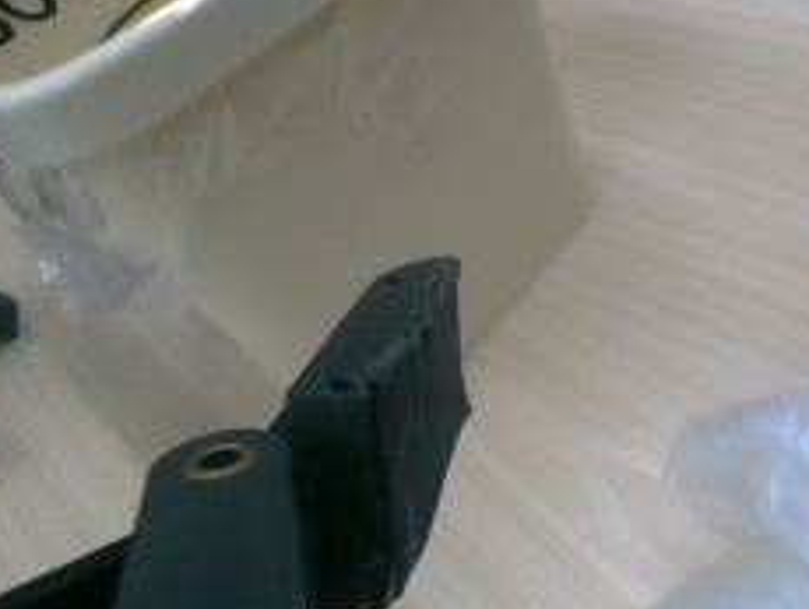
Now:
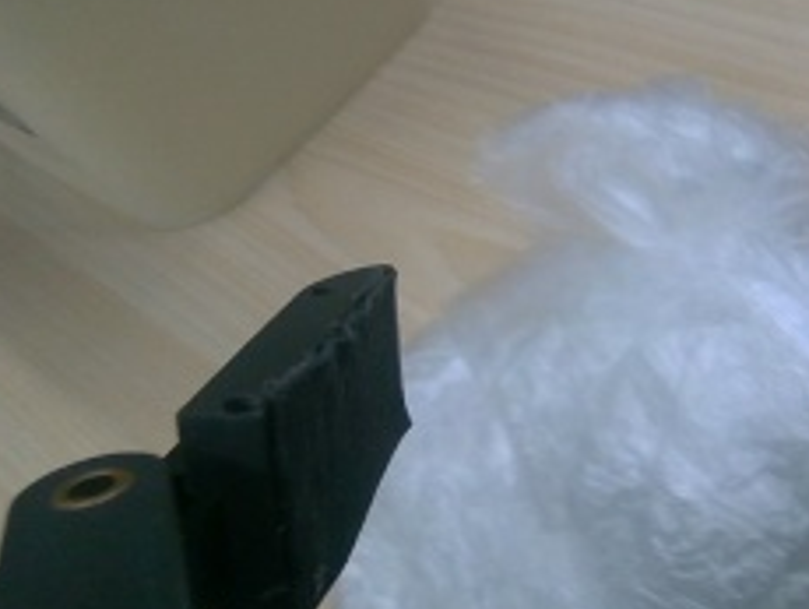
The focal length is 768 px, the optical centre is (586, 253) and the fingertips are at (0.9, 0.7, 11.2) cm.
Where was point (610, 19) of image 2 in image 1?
[773, 229]
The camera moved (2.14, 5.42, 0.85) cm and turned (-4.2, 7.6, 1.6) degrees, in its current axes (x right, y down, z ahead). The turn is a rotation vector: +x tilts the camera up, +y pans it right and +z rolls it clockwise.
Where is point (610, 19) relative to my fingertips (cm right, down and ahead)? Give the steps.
Same point in image 1: (773, 229)
Lens distortion: small
Without the rotation = (773, 229) rotated by (4.2, -7.6, -1.6) degrees = (667, 170)
Disparity in y = 170 - 19 = 151 px
Pixels from centre = 170 - 253 = -83 px
Depth = (focal length · move down - pixels from centre · move ahead) / disparity = (768 · 5.42 - (-83) · 0.85) / 151 = (4162.56 - (-70.55)) / 151 = 4233.11 / 151 = 28.0 cm
Right of the camera = (x - centre x) · depth / focal length = (610 - 586) · 28.0 / 768 = 0.9 cm
Down from the camera = (y - centre y) · depth / focal length = (19 - 253) · 28.0 / 768 = -8.5 cm
From the fingertips = (right, down, depth) - fingertips = (0.9, -8.5, 28.0) - (0.9, 0.7, 11.2) = (0.0, -9.2, 16.8) cm
Would the fingertips close on that exact spot? no
